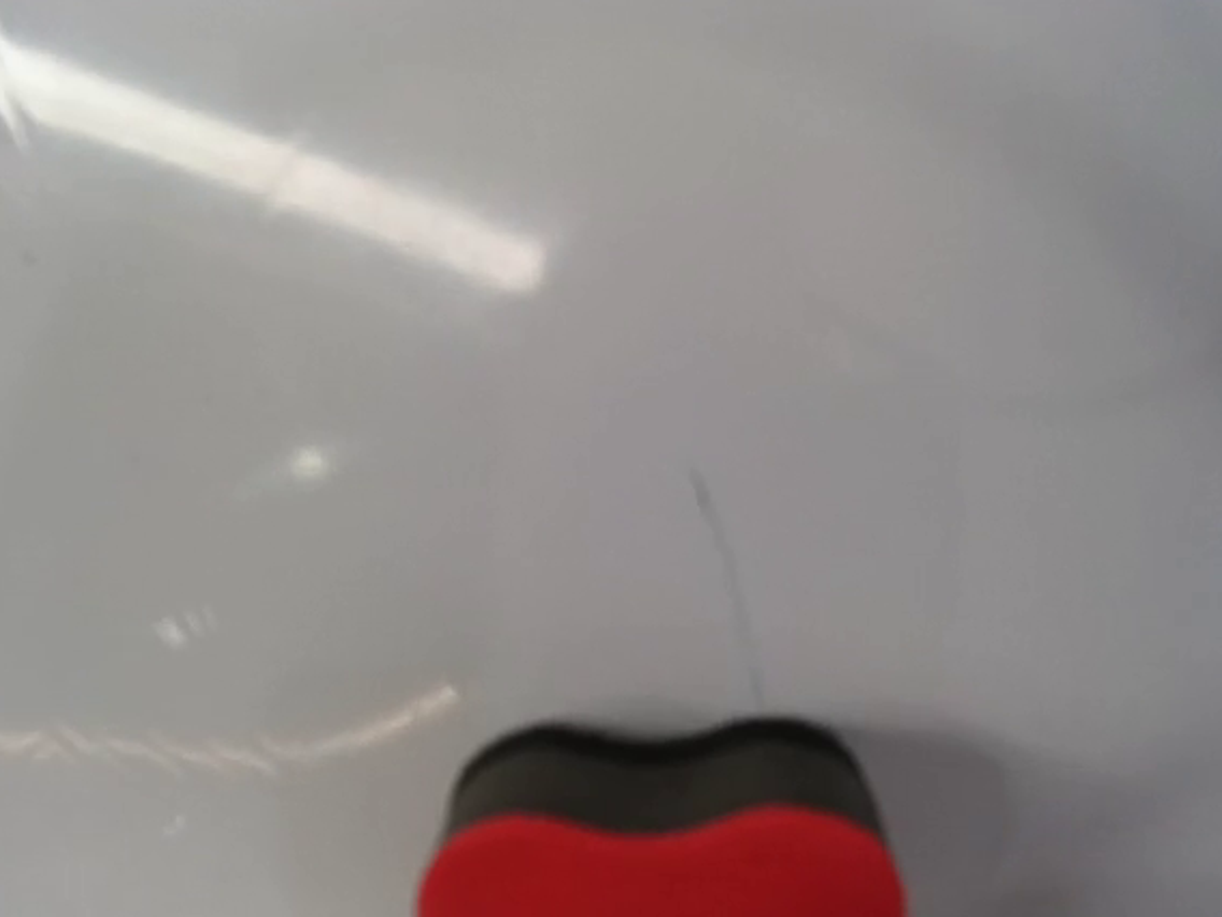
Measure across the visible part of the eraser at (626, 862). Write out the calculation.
Actual size ≈ 3.9 cm
Edges: (431, 862), (893, 862)
Apparent size = 893 − 431 = 462 px
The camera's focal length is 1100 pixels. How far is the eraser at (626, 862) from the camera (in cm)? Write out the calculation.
Distance from the camera = focal length × actual size / apparent size = 1100 × 3.9 / 462 = 9.3 cm
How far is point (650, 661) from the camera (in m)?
0.107
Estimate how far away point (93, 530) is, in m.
0.102
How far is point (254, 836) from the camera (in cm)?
10.9
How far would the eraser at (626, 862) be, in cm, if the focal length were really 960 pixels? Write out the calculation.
Distance from the camera = focal length × actual size / apparent size = 960 × 3.9 / 462 = 8.1 cm
